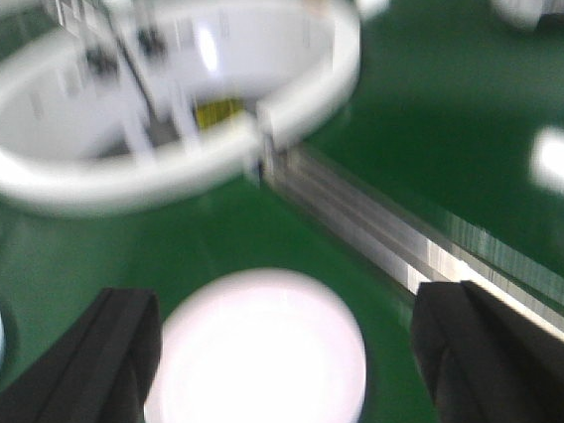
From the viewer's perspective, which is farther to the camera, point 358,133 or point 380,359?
point 358,133

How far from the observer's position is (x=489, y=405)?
3.22 inches

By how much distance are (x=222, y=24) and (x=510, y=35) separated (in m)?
0.552

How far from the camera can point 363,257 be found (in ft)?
1.669

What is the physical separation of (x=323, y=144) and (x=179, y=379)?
348 millimetres

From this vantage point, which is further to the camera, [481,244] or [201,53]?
[201,53]

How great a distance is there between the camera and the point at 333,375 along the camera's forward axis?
0.422 m

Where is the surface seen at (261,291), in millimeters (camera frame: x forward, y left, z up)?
(495, 20, -80)

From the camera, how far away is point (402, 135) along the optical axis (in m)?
0.636

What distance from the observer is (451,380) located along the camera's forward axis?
0.096 meters

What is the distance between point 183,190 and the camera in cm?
61.8

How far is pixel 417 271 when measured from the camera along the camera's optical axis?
1.587 ft

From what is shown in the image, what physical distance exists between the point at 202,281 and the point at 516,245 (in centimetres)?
32.0

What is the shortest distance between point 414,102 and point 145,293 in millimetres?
633

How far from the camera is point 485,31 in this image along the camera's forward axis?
2.619 feet

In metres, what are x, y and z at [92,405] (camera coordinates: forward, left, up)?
(0.083, 0.031, -0.032)

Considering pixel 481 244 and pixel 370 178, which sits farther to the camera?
pixel 370 178

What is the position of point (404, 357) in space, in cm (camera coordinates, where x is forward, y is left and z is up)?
(42.5, -10.4, -12.5)

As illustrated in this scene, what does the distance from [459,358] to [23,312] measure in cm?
54.6

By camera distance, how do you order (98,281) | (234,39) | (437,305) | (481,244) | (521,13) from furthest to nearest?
(234,39) > (521,13) > (98,281) > (481,244) > (437,305)

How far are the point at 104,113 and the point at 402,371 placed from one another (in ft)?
2.704

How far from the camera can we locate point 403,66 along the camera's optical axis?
762 mm

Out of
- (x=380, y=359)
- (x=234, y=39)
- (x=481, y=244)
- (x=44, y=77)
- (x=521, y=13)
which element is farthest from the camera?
(x=234, y=39)
